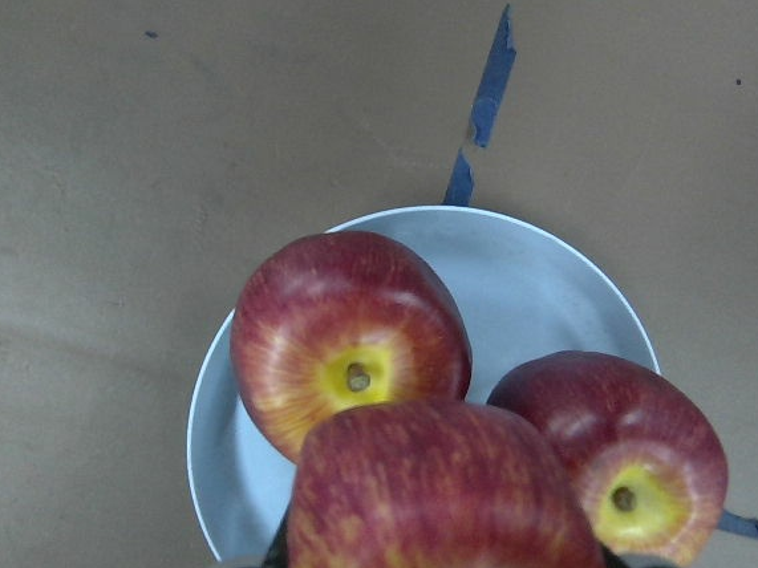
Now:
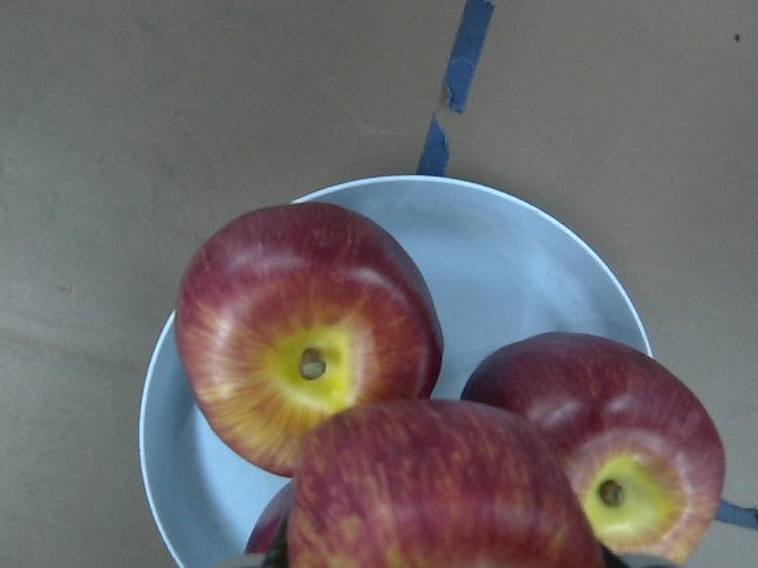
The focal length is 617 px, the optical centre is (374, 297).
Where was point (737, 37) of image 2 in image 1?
[738, 82]
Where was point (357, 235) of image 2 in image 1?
[399, 262]
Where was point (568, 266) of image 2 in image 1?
[583, 289]
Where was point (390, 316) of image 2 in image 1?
[429, 336]
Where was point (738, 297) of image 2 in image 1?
[739, 320]
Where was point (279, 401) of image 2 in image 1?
[328, 410]
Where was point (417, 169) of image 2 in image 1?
[444, 198]
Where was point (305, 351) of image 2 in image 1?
[351, 365]
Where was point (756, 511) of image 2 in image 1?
[756, 522]
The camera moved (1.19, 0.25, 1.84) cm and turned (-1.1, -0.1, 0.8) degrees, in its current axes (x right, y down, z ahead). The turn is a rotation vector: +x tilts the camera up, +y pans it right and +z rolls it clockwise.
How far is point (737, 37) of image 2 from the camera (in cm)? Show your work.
Match in image 1: (738, 82)
Lens distortion: small
Corrected for the turn = (738, 82) rotated by (1.1, 0.1, -0.8) degrees = (739, 63)
Disparity in y = 63 − 37 = 26 px
Pixels from centre = 63 − 297 = -234 px
Depth = (focal length × move down − pixels from centre × move ahead) / disparity = (617 × 0.25 − (-234) × 1.84) / 26 = (154.25 − (-430.56)) / 26 = 584.81 / 26 = 22.5 cm
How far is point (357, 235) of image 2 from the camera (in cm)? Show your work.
Match in image 1: (399, 262)
Lens distortion: small
Corrected for the turn = (399, 262) rotated by (1.1, 0.1, -0.8) degrees = (400, 250)
Disparity in x = 400 − 357 = 43 px
Pixels from centre = 400 − 374 = 26 px
Depth = (focal length × move right − pixels from centre × move ahead) / disparity = (617 × 1.19 − 26 × 1.84) / 43 = (734.23 − 47.84) / 43 = 686.39 / 43 = 16.0 cm
